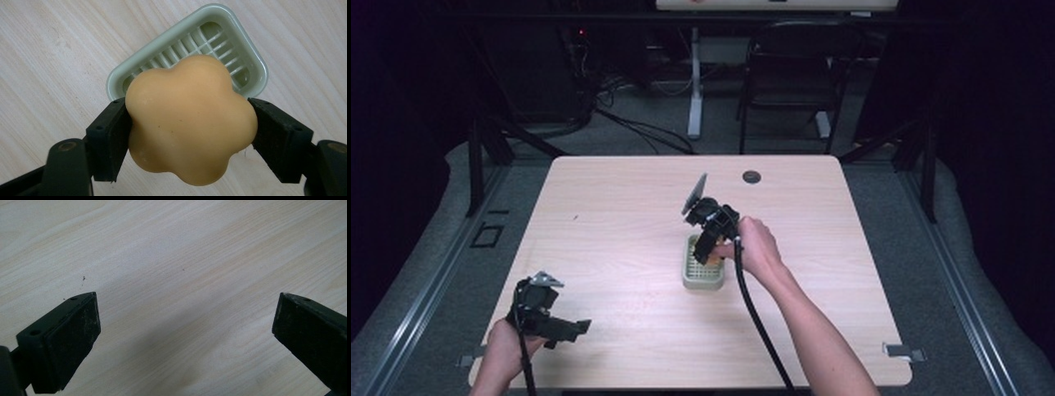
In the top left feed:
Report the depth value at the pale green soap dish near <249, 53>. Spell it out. fifteen centimetres
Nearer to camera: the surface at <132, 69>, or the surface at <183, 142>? the surface at <183, 142>
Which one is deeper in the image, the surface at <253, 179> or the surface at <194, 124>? the surface at <253, 179>
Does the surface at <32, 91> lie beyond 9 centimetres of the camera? yep
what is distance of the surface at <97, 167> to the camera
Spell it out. seven centimetres
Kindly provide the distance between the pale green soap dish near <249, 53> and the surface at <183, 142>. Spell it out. eleven centimetres
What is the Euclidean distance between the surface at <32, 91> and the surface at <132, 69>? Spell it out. eleven centimetres
